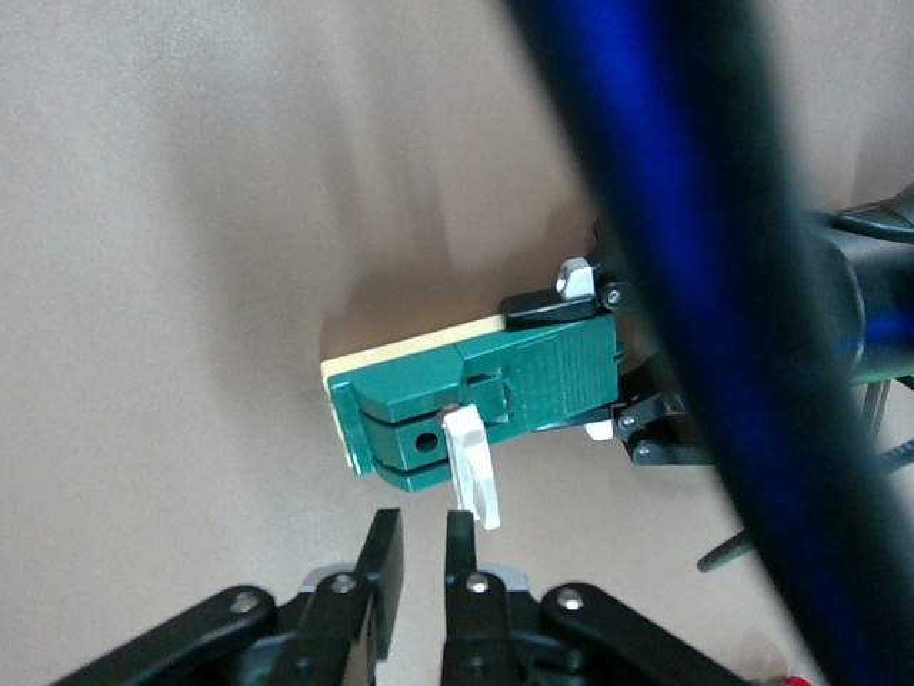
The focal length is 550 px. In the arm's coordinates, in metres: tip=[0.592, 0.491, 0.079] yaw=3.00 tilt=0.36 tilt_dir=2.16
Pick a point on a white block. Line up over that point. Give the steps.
White block: at (473, 479)
Spot straight below the gripper: (401, 466)
Offset right in the picture ≈ 0.022 m
Offset up in the picture ≈ 0.001 m
Picture right, in the arm's axes = (cos(yaw), sin(yaw)) = (cos(3.00), sin(3.00)) = (-0.990, 0.141)
Picture up, in the arm's axes = (-sin(yaw), cos(yaw)) = (-0.141, -0.990)
Move = offset right · picture right + offset up · picture up = 0.022 · (-0.990, 0.141) + 0.001 · (-0.141, -0.990) = (-0.022, 0.002) m
Target = tip + move = (0.592, 0.491) + (-0.022, 0.002) = (0.570, 0.493) m
Distance to move = √((-0.022)² + 0.002²) = 0.022 m
Already lined up (within 0.02 m)? 0.022 ≥ 0.02, so no
